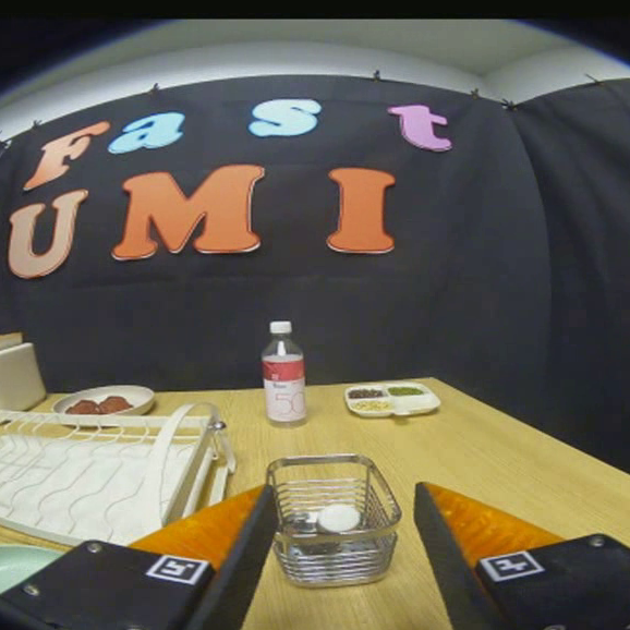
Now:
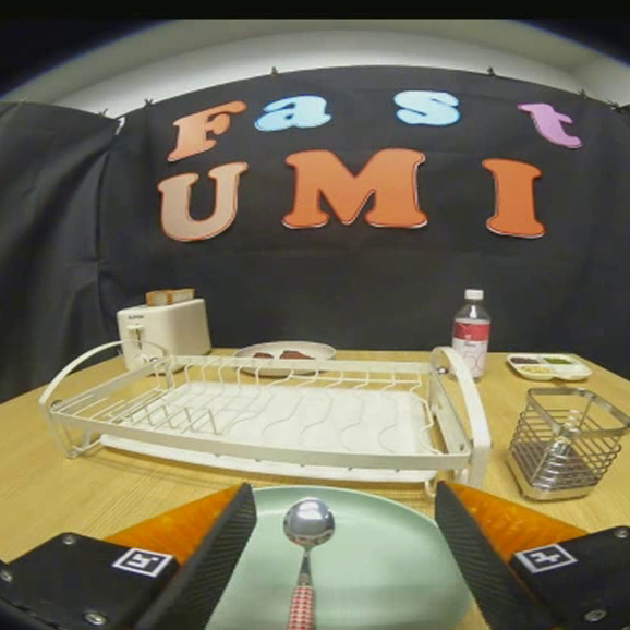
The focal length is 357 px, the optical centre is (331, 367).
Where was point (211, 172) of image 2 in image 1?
[55, 202]
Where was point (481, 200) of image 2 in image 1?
[323, 215]
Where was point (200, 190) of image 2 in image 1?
[43, 221]
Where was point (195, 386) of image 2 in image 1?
[11, 439]
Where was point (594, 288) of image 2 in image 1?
[456, 304]
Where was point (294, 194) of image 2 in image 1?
[126, 222]
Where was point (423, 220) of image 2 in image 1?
[255, 243]
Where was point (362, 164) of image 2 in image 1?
[197, 184]
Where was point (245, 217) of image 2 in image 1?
[79, 250]
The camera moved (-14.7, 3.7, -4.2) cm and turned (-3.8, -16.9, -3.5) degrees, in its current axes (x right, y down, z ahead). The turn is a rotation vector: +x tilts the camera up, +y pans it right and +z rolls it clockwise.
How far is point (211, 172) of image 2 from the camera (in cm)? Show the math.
Match in image 1: (55, 202)
Lens distortion: too large to triangulate
Depth: about 78.1 cm
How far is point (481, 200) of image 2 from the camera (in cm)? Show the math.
Match in image 1: (323, 215)
Lens distortion: too large to triangulate
Depth: about 70.7 cm
